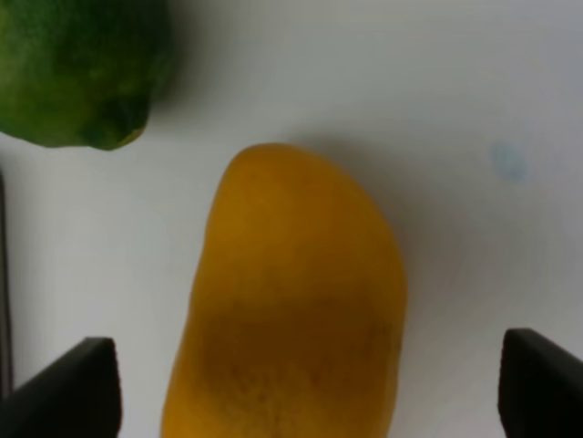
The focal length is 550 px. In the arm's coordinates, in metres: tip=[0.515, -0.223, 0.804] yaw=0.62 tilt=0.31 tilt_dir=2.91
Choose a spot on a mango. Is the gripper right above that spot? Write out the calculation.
Mango: pixel (291, 302)
Where the gripper would land: (314, 335)
Offset right in the picture ~ -0.006 m
Offset up in the picture ~ 0.008 m
Picture right, in the arm's axes = (cos(yaw), sin(yaw)) = (cos(0.62), sin(0.62)) = (0.814, 0.581)
Picture up, in the arm's axes = (-sin(yaw), cos(yaw)) = (-0.581, 0.814)
Move = offset right * picture right + offset up * picture up = -0.006 * (0.814, 0.581) + 0.008 * (-0.581, 0.814) = (-0.010, 0.003) m
Target = tip + move = (0.515, -0.223) + (-0.010, 0.003) = (0.505, -0.220) m
Length of the move = sqrt((-0.010)**2 + 0.003**2) = 0.010 m
Lined up (within 0.02 m)? 0.010 < 0.02, so yes
